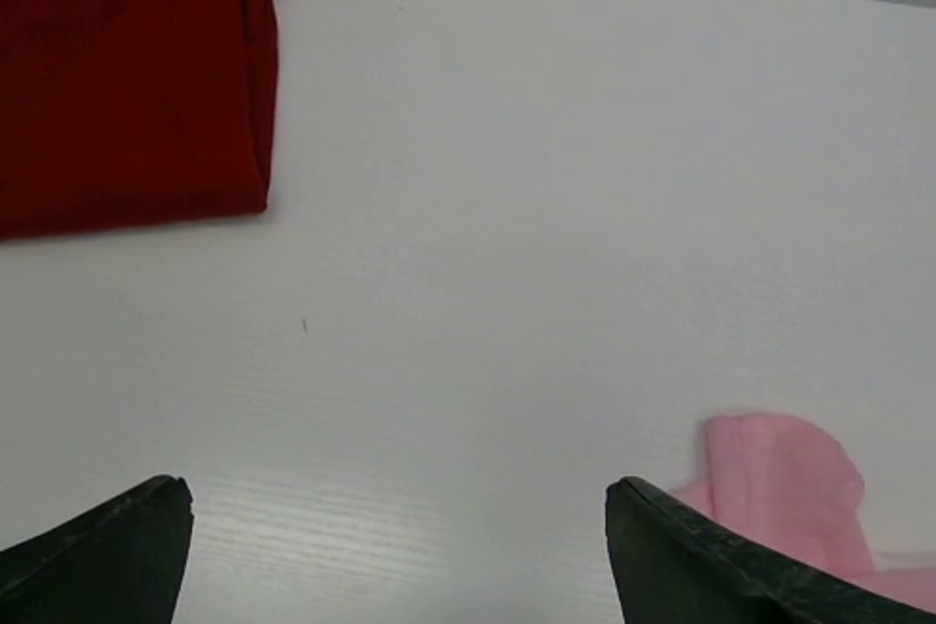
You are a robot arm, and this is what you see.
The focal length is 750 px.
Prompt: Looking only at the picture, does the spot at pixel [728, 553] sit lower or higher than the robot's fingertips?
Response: lower

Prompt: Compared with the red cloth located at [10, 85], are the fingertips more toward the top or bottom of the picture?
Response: bottom

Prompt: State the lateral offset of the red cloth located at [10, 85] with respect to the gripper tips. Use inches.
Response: left 7.9

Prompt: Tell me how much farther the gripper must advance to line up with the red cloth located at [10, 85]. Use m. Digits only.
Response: 0.278

